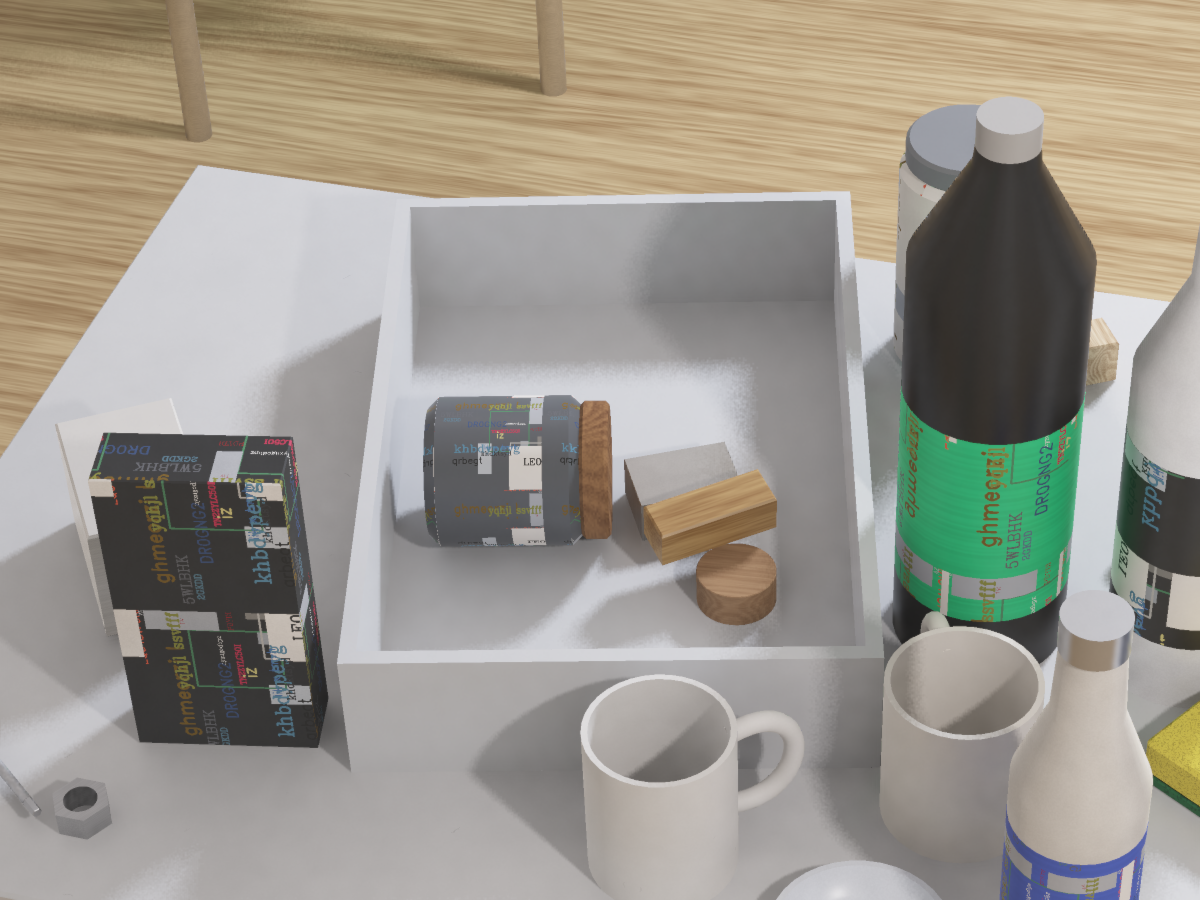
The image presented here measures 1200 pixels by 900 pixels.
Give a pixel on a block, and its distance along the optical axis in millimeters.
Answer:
(710,517), 1511 millimeters

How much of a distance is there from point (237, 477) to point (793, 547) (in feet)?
1.116

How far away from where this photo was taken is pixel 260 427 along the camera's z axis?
5.420 ft

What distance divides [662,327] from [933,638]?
14.75 inches

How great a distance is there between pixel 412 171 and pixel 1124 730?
191.3cm

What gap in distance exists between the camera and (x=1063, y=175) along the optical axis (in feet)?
9.793

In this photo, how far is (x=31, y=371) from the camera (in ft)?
9.193

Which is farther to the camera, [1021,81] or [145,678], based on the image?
[1021,81]

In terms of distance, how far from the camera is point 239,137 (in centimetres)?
309.2

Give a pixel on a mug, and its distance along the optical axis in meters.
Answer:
(679, 816), 1.329 meters

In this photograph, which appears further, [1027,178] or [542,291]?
[542,291]

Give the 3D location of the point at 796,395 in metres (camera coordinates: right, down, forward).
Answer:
(0.111, -0.031, 1.652)

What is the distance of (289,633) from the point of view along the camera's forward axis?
140.8 centimetres

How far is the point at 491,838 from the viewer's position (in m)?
1.410

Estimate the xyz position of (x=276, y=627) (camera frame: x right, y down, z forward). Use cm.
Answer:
(-15.5, 8.5, 140.6)

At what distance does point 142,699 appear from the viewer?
4.744 ft

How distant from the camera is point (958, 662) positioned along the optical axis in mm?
1400

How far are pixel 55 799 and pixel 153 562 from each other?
0.436 feet
